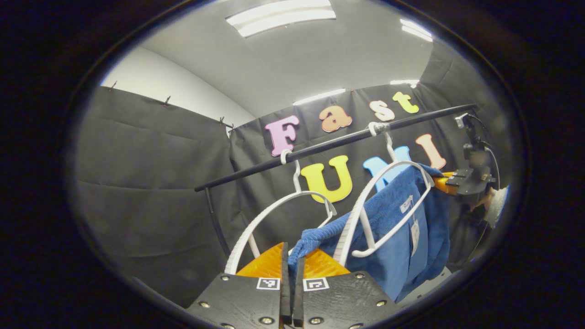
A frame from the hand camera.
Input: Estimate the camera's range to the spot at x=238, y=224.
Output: Its depth is about 91.0 centimetres.
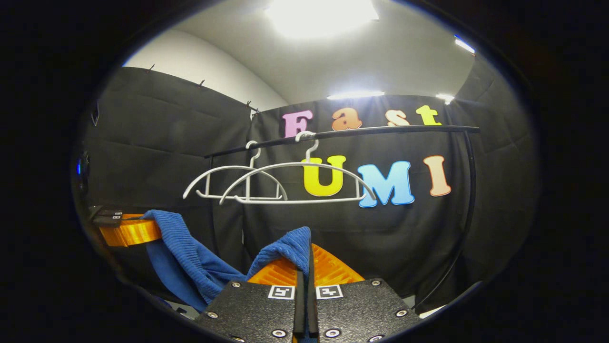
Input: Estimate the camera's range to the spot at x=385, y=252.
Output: Its depth is about 69.1 centimetres.
